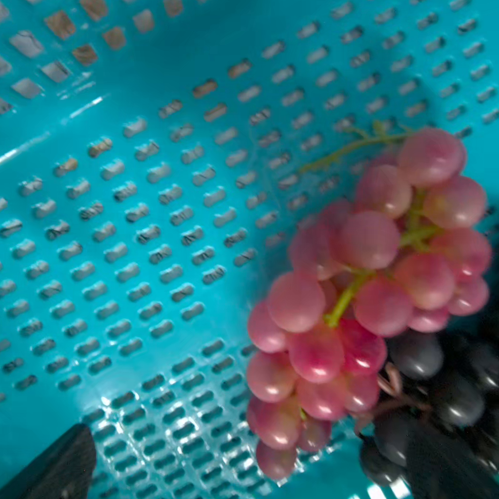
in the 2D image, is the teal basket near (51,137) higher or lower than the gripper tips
The teal basket near (51,137) is higher in the 2D image.

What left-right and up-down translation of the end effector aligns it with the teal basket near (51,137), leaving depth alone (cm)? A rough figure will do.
Slide 8 cm left and 7 cm up.

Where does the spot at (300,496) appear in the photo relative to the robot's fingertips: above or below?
In the photo, the spot at (300,496) is below the robot's fingertips.

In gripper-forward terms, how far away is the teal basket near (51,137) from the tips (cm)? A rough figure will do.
8 cm more.

